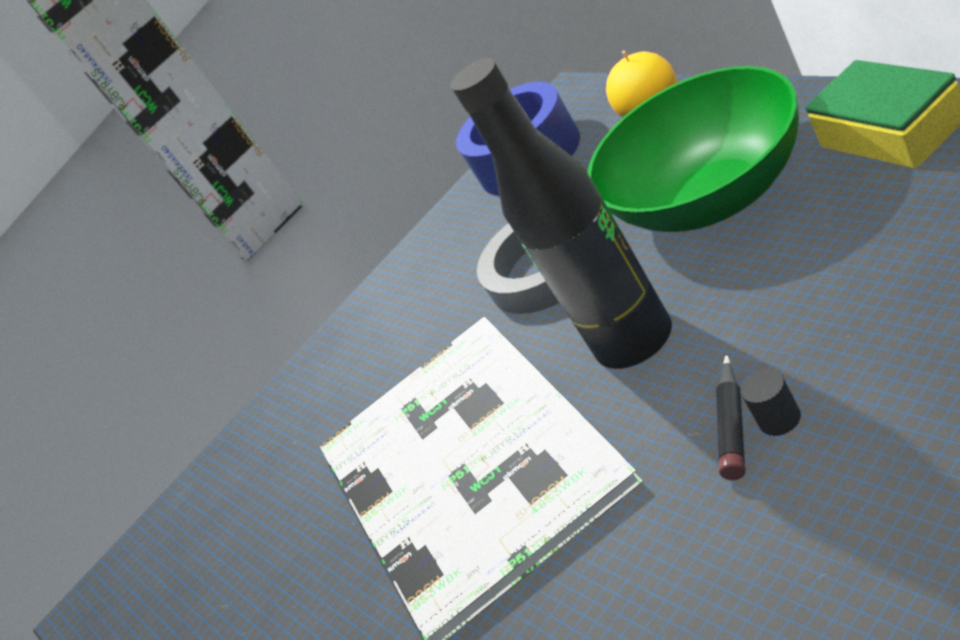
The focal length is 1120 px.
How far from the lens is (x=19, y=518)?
8.722ft

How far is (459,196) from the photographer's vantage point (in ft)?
3.489

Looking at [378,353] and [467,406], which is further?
[378,353]

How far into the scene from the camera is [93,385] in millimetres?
2972

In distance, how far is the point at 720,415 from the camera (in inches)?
26.47

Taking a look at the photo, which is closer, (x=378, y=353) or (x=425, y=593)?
(x=425, y=593)

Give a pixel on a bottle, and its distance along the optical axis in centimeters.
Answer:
(565, 226), 69.5 centimeters

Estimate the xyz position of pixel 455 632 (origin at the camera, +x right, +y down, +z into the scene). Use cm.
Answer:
(-1.5, 18.9, 67.5)

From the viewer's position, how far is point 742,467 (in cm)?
64.1

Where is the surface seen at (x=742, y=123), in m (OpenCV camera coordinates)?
(0.206, -0.154, 0.878)

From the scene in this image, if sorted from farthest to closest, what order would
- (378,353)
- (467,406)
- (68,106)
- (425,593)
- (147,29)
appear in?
1. (68,106)
2. (147,29)
3. (378,353)
4. (467,406)
5. (425,593)

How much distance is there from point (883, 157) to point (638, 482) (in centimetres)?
29.8

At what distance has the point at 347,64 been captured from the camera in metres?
3.742

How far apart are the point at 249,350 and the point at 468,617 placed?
81.65 inches

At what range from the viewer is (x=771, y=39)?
248.1 cm

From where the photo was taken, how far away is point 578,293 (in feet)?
2.389

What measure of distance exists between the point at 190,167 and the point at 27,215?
70.22 inches

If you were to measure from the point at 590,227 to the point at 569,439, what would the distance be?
0.456ft

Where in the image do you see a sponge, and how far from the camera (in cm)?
(887,112), 75.8 cm
